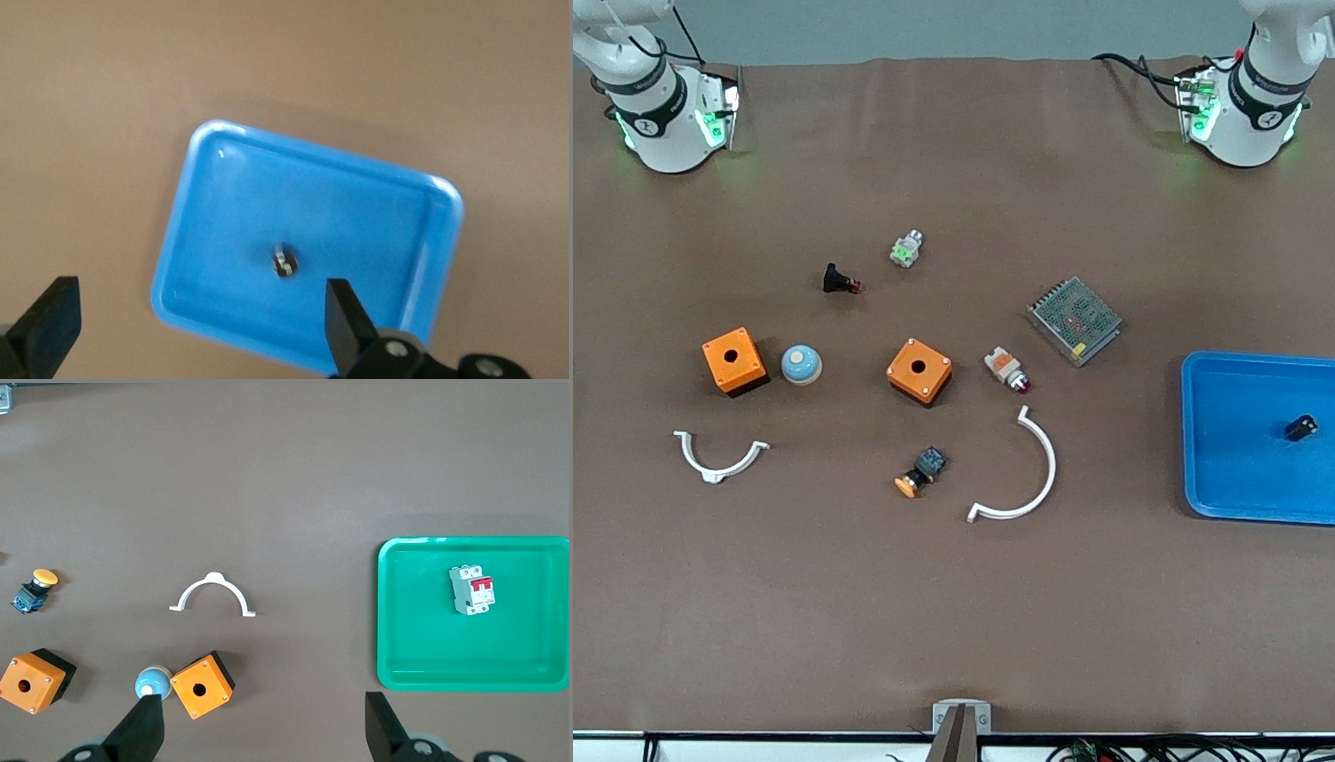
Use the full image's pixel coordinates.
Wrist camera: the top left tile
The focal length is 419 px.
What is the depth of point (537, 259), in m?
0.510
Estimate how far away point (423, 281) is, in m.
0.502
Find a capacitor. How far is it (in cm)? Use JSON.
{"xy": [284, 260], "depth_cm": 49.6}
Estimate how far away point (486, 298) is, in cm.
51.5
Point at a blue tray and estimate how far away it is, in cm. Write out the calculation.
Location: (204, 159)
Edge pixels: (169, 219), (442, 291)
Size in the image = √((442 - 169)² + (291 - 219)²) = 282 px
Real size ≈ 33.7 cm
Distance = focal length · real size / size in the image = 419 · 33.7 / 282 = 50.1 cm
